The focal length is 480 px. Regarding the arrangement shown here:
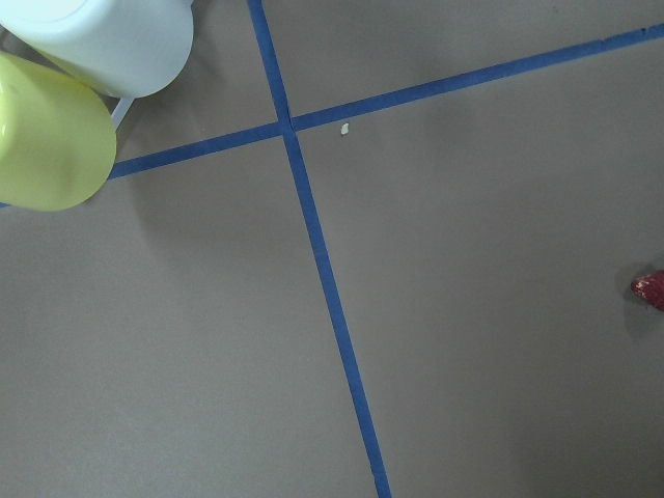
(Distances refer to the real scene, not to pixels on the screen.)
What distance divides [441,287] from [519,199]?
3.30 inches

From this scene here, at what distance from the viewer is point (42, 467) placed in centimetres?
34.3

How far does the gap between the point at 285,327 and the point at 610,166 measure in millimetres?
260

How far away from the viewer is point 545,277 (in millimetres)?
349

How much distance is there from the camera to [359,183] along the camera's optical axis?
13.37 inches

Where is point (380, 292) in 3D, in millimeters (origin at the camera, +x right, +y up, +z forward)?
(34, -29, 345)

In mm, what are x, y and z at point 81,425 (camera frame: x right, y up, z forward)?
(-179, -124, 342)

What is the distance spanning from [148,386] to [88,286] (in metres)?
0.08

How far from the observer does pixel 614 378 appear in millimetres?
356

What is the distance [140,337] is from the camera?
13.38 inches

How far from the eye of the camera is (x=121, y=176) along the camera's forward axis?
0.33 m

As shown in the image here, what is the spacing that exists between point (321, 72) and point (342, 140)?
49mm

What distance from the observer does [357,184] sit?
13.37 inches

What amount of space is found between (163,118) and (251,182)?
0.07 m

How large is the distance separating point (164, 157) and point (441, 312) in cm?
22.4

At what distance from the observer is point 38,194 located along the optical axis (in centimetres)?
22.4

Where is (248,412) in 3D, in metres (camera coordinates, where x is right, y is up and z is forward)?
(-0.060, -0.115, 0.347)

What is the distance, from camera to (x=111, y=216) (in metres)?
0.33
